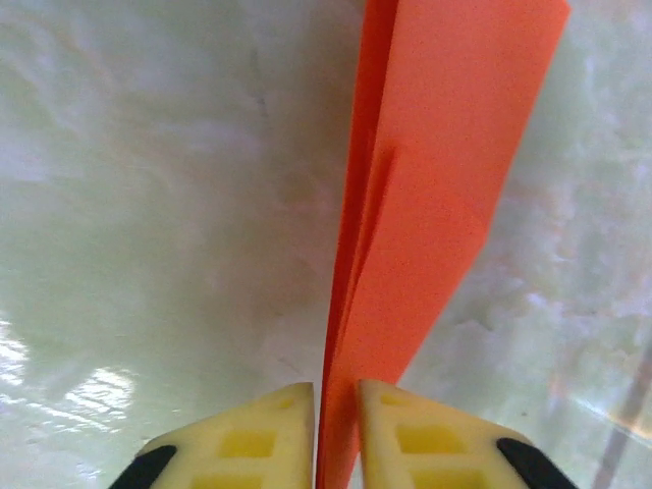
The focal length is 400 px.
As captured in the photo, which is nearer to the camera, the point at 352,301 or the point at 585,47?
the point at 352,301

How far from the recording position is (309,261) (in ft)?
0.423

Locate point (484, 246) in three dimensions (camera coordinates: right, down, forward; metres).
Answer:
(0.066, 0.000, 0.169)

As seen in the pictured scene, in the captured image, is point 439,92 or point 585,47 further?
point 585,47

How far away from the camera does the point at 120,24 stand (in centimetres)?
9.1

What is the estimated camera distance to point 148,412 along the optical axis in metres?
0.114

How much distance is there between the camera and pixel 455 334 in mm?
173

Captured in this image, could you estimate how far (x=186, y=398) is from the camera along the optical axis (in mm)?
119

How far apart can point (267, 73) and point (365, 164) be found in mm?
42

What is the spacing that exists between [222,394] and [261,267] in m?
0.042

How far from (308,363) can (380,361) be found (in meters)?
0.031

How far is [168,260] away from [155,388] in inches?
1.50

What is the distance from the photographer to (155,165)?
0.101 meters

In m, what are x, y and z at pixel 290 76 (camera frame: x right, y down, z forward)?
(-0.011, -0.048, 0.113)

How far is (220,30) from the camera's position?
10.1cm

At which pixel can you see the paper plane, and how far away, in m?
(438,173), 0.147 m

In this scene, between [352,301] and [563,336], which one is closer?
[352,301]

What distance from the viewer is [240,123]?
4.28 inches
